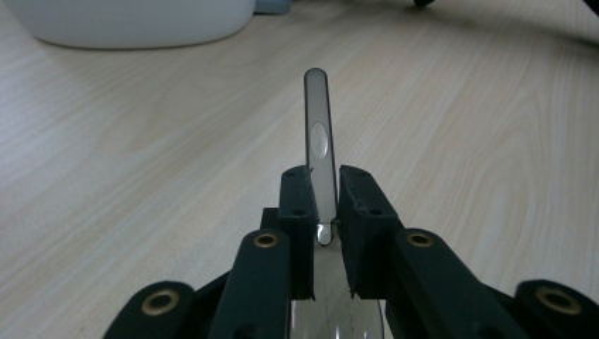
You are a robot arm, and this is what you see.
Estimate the real-world distance between the metal spoon at x=318, y=134 and the spot at pixel x=175, y=276. Round it.
Answer:
3 inches
From where this photo was taken, how far away is the metal spoon at x=318, y=134? Round it.
Answer:
5 inches
So how far away from us is the spot at pixel x=175, y=276 in this picture? Round it.
Answer:
5 inches
Which sits closer to the camera, the spot at pixel x=513, y=84 or the spot at pixel x=175, y=140, in this frame?
Answer:
The spot at pixel x=175, y=140
From the spot at pixel x=195, y=27, how far is the spot at pixel x=175, y=140? Round it.
Answer:
4 inches
Is the camera closer to the spot at pixel x=403, y=112 than to the spot at pixel x=219, y=264? Yes or no?
Answer:
No
What's the camera's distance to the spot at pixel x=459, y=182? Round it.
Answer:
7 inches
For this image, determine the depth of the spot at pixel x=195, y=27. Round it.
Answer:
8 inches
